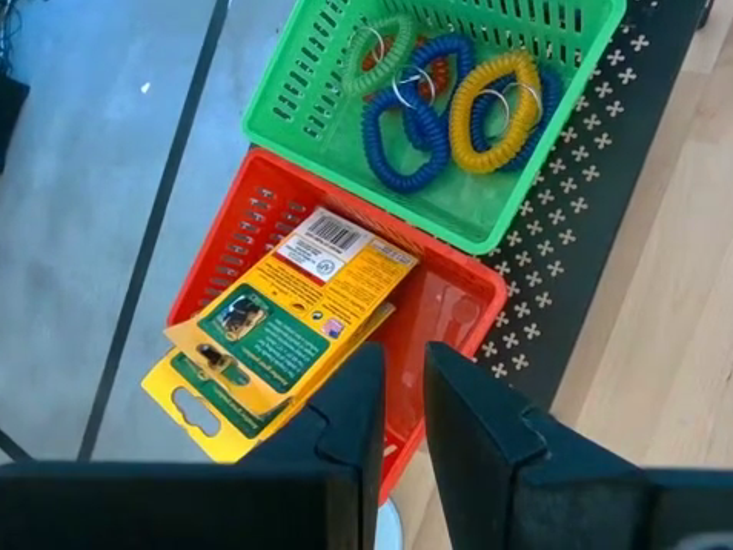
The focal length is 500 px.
Can you estimate how wide the yellow coil actually is?
About 4 centimeters
